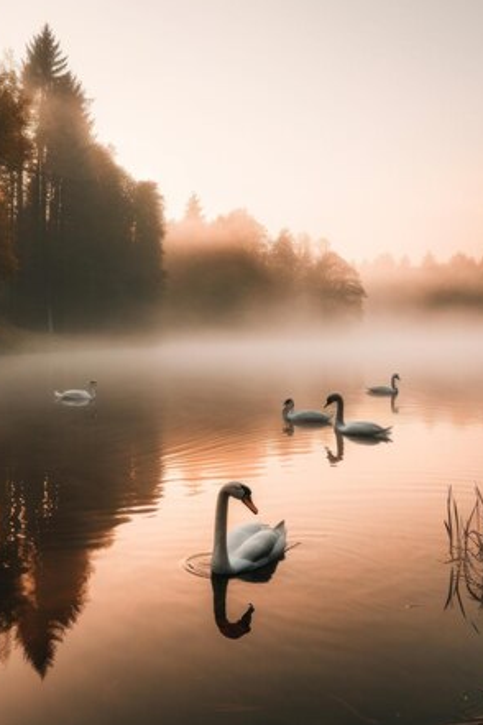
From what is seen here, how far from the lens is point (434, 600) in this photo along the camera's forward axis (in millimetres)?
9184

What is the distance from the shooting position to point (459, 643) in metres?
7.93

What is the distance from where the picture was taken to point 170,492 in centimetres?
1469

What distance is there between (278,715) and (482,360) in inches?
2362

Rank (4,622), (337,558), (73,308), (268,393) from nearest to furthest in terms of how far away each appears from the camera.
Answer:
(4,622) < (337,558) < (268,393) < (73,308)

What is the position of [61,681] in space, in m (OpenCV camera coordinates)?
(-1.72, 3.03, 7.06)

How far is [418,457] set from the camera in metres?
19.1

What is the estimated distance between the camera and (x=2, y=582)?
9.53m

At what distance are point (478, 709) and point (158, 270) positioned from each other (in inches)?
2865

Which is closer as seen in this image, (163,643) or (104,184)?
(163,643)

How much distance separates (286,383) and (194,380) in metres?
5.02

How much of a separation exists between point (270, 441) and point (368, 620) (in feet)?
41.8

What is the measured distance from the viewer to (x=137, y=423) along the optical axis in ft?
79.3

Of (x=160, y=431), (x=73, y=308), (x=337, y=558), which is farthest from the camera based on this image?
(x=73, y=308)

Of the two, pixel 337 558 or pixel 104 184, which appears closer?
pixel 337 558

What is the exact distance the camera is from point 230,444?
67.3ft

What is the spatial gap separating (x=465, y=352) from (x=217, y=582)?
7461 centimetres

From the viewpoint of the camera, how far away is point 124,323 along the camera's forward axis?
72956 mm

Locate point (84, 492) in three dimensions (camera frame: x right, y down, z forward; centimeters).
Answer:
(-314, 258, 1452)

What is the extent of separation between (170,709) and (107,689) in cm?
72

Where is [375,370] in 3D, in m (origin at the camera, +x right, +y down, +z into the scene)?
(9.32, 0.52, 50.85)

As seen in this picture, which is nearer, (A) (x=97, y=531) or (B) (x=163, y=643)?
(B) (x=163, y=643)

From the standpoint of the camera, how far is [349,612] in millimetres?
8753
